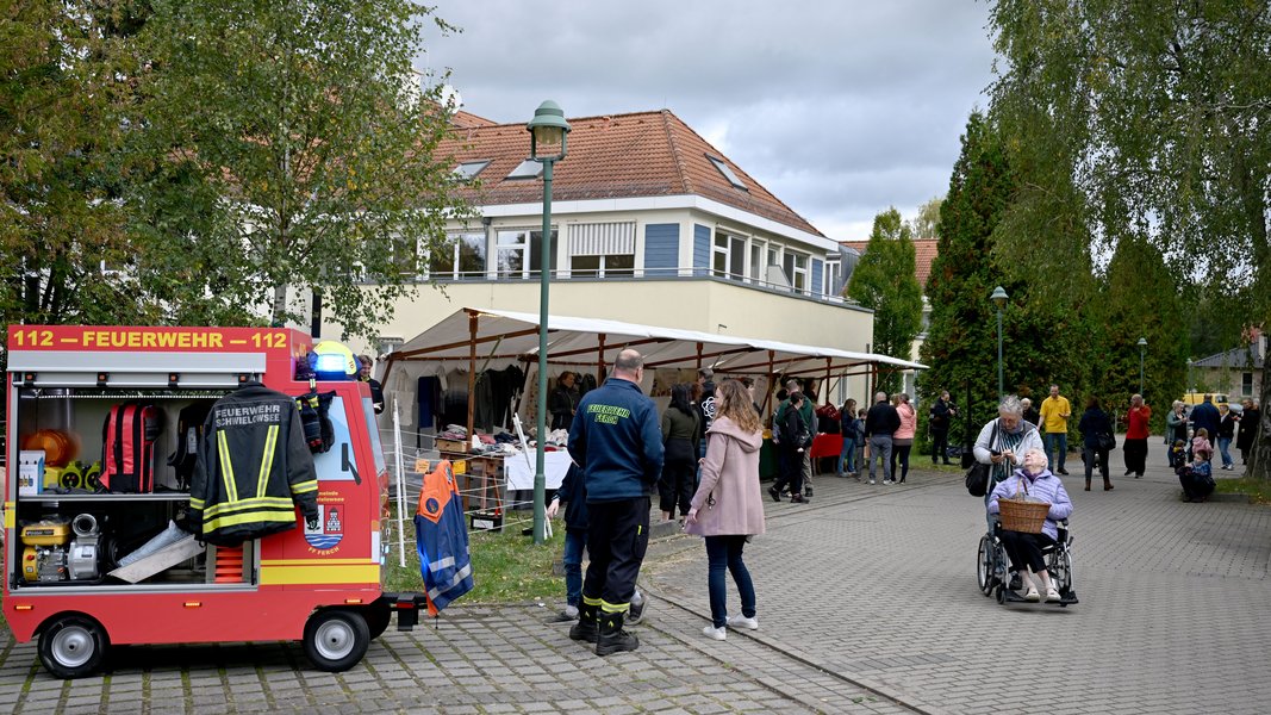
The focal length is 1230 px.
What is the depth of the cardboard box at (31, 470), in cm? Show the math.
Edges: (31, 450), (31, 495)
Actual span ≈ 26.1 cm
Span in pixels = 495 - 450 = 45 px
Distance = focal length · actual span / span in pixels = 1230 · 26.1 / 45 = 713.4 cm
